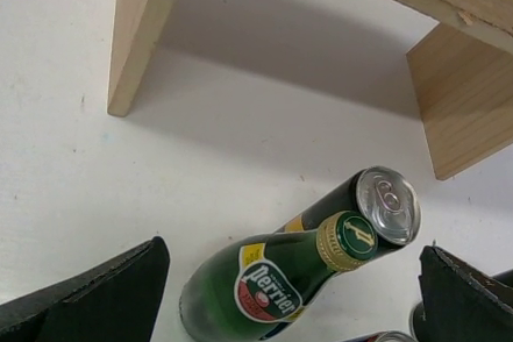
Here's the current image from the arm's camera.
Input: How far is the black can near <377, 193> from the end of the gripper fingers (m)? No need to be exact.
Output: Approx. 0.16 m
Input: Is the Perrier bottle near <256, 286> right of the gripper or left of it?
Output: Left
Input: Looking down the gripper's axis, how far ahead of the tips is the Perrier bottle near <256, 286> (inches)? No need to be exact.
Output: Approx. 2 in
